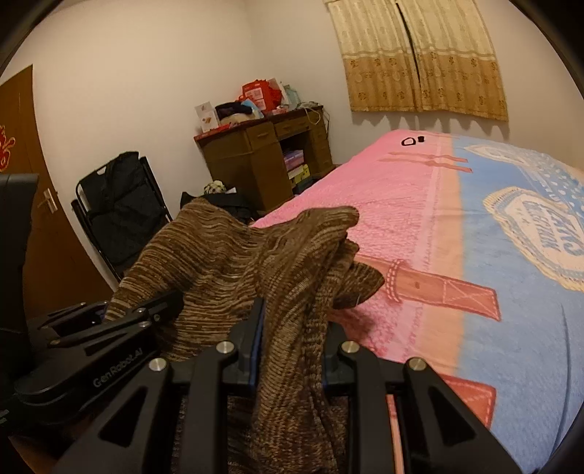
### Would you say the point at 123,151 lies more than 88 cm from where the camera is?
yes

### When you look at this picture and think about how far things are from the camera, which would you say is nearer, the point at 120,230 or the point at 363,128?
point at 120,230

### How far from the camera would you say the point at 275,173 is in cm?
162.0

